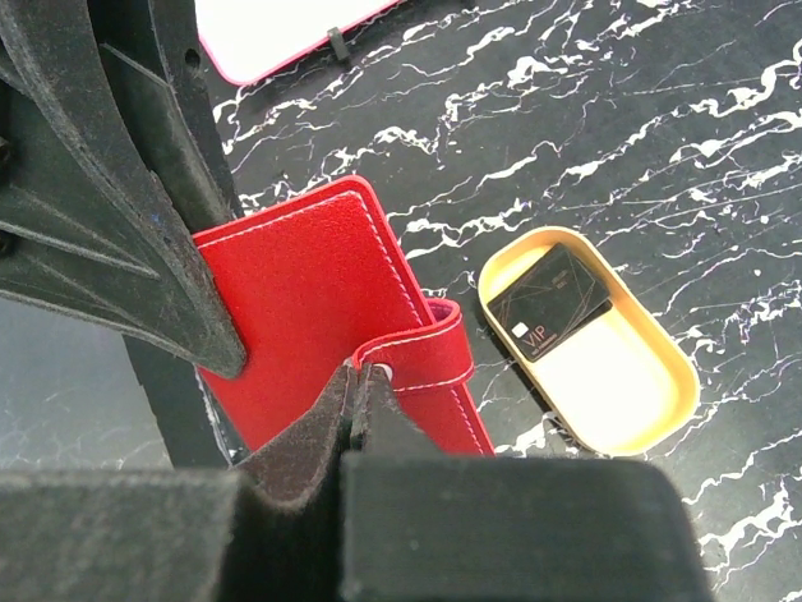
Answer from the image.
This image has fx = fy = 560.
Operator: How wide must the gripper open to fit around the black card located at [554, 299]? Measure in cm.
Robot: Approximately 8.6 cm.
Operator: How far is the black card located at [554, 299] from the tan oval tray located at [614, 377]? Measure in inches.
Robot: Approximately 3.2 in.
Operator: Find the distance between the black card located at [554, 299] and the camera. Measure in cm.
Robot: Approximately 45.7 cm.
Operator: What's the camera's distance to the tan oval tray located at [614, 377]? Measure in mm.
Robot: Approximately 453 mm.
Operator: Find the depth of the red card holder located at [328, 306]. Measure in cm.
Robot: Approximately 14.9 cm.
